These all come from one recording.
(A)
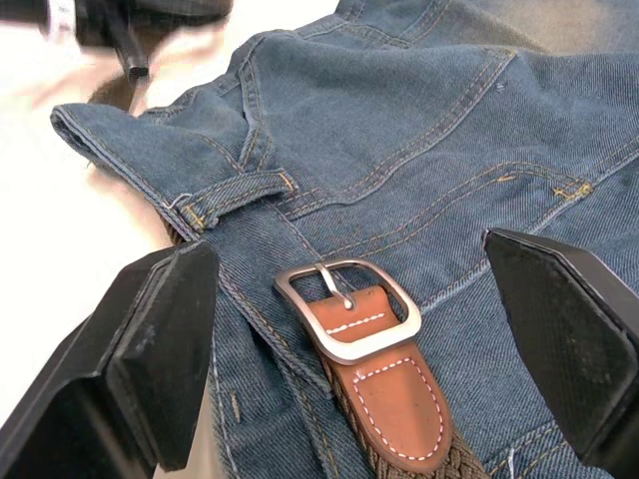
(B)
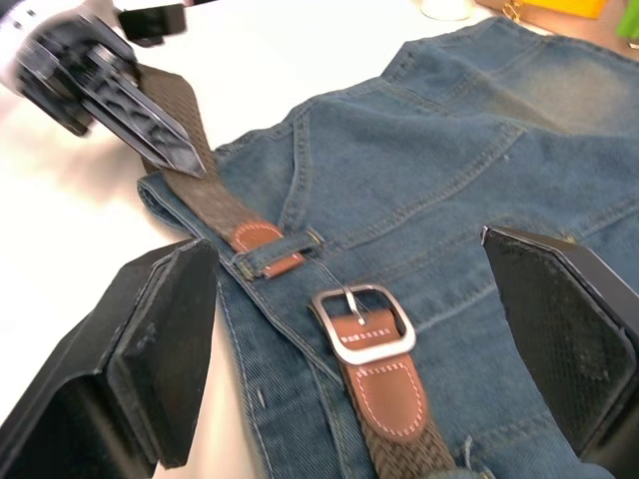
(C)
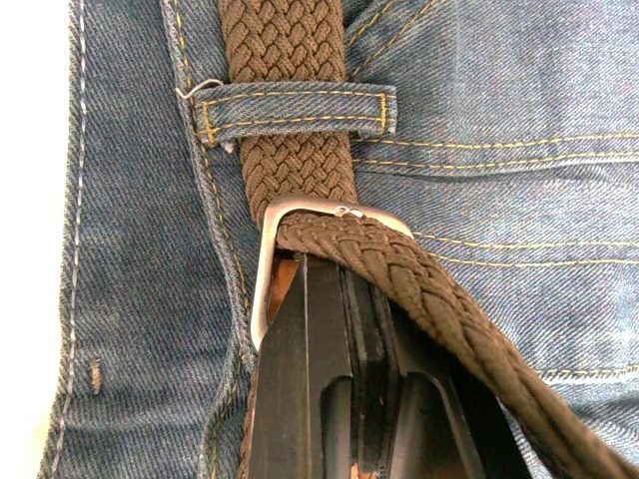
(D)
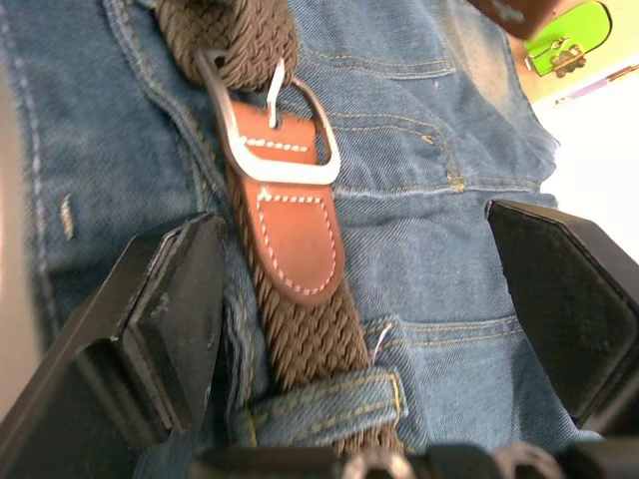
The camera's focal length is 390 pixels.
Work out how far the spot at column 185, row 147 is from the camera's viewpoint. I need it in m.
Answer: 0.107 metres
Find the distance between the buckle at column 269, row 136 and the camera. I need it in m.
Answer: 0.117 metres
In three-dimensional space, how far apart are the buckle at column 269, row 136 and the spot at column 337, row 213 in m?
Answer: 0.042 metres
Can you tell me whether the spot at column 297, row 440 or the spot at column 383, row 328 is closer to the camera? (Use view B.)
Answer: the spot at column 297, row 440
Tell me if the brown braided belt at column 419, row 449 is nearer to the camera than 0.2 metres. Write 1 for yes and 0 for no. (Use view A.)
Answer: 1
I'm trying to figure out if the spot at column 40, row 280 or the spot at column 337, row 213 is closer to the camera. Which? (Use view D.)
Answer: the spot at column 40, row 280
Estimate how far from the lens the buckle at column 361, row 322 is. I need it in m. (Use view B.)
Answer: 0.183 metres
